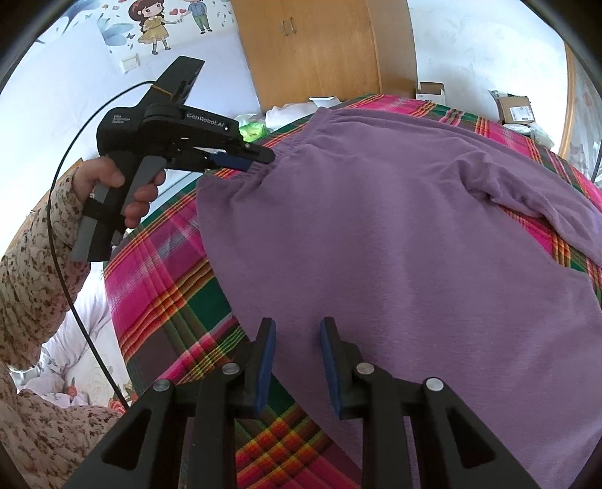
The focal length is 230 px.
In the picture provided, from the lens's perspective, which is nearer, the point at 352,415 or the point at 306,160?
the point at 352,415

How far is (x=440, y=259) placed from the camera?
136mm

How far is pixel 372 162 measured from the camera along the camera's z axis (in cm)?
21.7

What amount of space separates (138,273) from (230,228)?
0.394 feet

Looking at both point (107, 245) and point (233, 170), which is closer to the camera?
point (107, 245)

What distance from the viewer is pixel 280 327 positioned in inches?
5.26

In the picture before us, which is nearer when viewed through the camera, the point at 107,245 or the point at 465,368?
the point at 465,368

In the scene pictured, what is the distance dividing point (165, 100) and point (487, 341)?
293mm

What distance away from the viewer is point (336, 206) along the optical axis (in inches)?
7.21

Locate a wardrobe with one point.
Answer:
[320,49]

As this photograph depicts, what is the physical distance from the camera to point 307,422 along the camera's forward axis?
0.099 meters

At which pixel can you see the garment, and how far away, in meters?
(395, 225), 0.159 meters

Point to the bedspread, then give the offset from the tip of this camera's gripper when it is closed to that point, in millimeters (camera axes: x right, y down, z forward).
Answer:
[169,285], offset (-116, -17, 53)

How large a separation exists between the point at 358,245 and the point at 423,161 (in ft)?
0.473

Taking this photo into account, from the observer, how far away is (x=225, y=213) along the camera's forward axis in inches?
8.29

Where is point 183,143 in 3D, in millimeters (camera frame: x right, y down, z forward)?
(-101, -106, 165)

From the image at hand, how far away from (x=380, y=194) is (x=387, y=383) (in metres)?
0.156

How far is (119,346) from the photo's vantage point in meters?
0.151

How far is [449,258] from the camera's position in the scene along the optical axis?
134 mm

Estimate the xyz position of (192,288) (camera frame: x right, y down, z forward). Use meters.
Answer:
(-0.087, 0.020, 0.174)

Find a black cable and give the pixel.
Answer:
[60,276]
